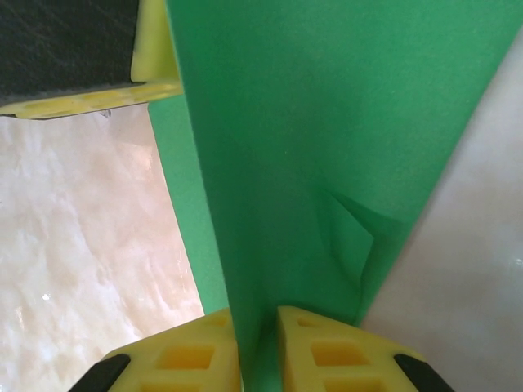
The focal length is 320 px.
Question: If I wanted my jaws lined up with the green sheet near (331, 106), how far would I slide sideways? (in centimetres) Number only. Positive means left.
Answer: -1.7

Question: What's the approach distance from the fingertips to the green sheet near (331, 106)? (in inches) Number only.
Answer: 0.5

